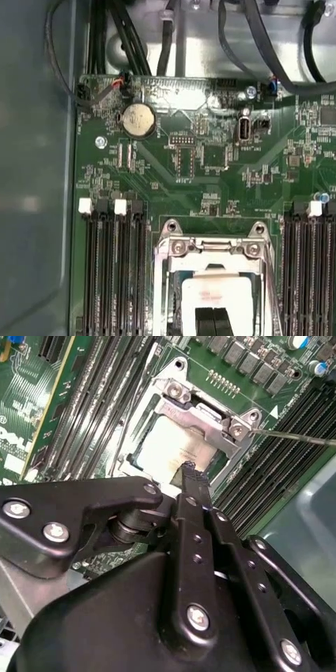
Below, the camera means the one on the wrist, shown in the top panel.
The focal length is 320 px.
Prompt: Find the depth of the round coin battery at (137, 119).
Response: About 19 centimetres

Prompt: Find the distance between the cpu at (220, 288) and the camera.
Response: About 19 centimetres

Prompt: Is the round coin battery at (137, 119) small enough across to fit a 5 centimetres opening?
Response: Yes

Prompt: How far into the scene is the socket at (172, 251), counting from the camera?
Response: About 19 centimetres

